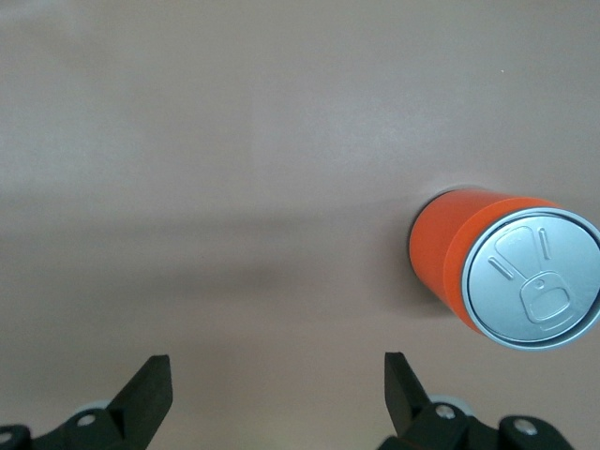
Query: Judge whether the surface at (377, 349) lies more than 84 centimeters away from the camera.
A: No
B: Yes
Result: A
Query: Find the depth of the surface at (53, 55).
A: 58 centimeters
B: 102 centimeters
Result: A
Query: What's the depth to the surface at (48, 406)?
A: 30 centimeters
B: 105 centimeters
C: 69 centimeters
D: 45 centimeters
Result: C
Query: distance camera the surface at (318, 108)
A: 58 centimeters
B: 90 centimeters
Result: A
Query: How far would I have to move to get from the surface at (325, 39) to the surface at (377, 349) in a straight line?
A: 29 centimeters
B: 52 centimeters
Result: B
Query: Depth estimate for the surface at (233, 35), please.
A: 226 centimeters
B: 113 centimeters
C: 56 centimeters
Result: C
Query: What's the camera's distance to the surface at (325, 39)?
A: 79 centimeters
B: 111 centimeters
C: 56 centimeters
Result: C
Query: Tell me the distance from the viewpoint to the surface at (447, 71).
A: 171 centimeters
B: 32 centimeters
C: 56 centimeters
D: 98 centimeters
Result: C
